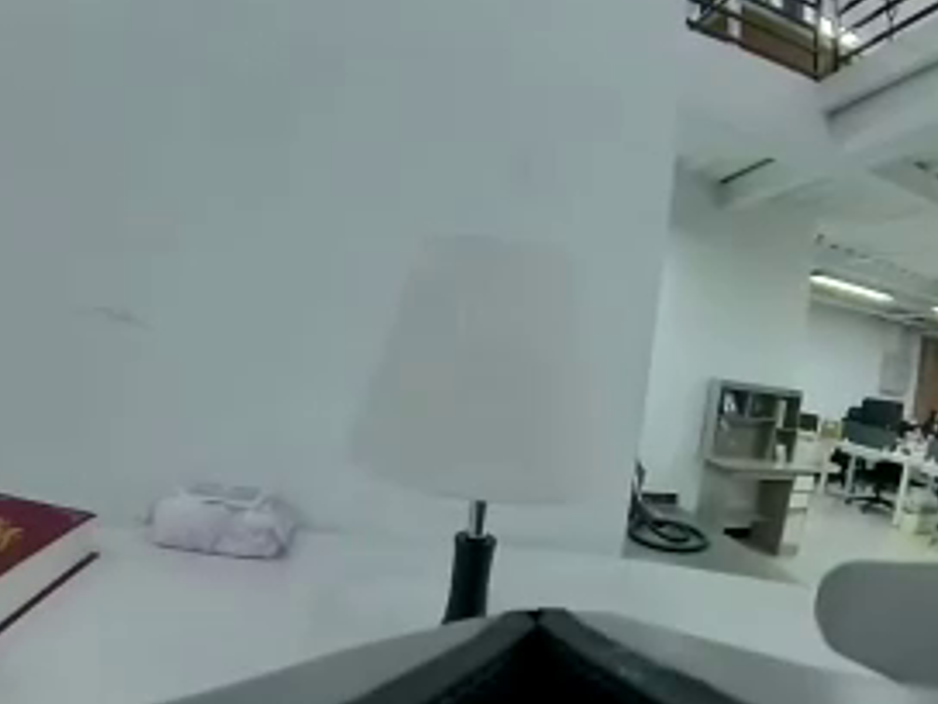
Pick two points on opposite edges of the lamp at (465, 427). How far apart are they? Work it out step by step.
Actual size ≈ 16.5 cm
Edge pixels: (355, 433), (590, 421)
Apparent size = √((590 − 355)² + (433 − 421)²) = 235 px
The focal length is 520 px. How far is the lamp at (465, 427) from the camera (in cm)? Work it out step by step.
Distance from the camera = focal length × actual size / apparent size = 520 × 16.5 / 235 = 36.5 cm
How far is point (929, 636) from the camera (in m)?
0.093
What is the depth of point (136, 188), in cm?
61.7
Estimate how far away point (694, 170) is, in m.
3.655
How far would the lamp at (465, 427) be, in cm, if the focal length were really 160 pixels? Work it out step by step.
Distance from the camera = focal length × actual size / apparent size = 160 × 16.5 / 235 = 11.2 cm
